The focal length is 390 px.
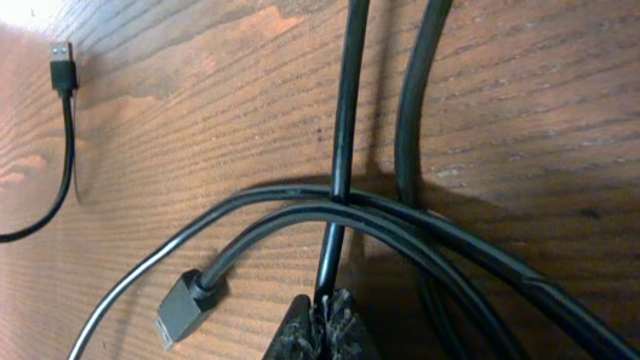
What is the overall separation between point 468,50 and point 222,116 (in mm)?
88

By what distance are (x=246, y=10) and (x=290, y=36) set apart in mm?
28

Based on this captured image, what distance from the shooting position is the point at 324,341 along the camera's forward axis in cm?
8.4

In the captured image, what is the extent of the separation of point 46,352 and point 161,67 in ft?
0.669

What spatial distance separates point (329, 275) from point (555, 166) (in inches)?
2.05

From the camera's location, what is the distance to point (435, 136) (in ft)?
0.286

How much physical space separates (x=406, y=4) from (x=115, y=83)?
173 mm

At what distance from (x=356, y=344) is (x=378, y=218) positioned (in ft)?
0.086

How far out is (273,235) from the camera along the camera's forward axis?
4.62 inches

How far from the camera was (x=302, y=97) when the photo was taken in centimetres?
11.6

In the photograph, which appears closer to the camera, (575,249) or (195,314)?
(575,249)

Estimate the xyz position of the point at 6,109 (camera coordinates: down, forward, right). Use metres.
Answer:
(-0.070, 0.385, -0.312)

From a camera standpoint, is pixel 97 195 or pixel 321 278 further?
pixel 97 195

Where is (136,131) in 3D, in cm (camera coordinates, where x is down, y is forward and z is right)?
(-2.3, 18.6, -8.8)

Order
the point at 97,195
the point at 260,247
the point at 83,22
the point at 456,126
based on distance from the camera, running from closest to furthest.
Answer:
the point at 456,126 < the point at 260,247 < the point at 97,195 < the point at 83,22

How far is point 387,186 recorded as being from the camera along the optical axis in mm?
94

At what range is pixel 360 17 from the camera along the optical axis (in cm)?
9.5

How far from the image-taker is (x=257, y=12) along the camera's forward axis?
134mm

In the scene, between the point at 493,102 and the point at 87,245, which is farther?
the point at 87,245

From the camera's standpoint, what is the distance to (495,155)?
78 millimetres

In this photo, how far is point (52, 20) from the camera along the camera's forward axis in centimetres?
30.7

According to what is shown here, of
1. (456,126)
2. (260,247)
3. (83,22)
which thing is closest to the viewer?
(456,126)

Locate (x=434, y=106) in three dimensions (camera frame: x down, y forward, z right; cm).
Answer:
(-1.6, 8.8, 2.5)
